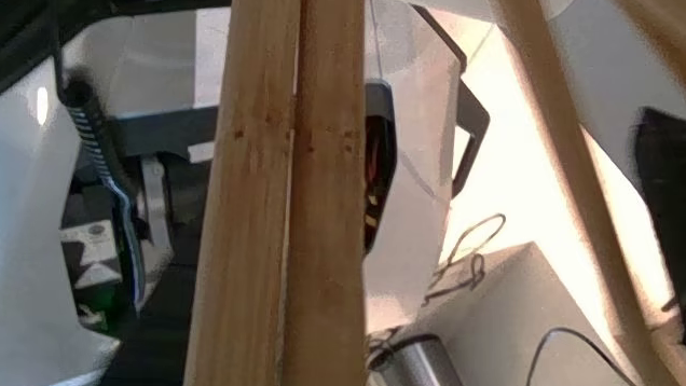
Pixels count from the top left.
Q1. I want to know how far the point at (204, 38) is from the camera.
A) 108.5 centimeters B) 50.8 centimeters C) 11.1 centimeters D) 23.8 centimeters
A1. B

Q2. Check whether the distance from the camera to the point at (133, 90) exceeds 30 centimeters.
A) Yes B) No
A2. A

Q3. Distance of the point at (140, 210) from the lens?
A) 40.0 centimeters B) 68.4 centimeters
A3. B

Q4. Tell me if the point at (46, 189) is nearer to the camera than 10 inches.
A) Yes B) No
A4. B

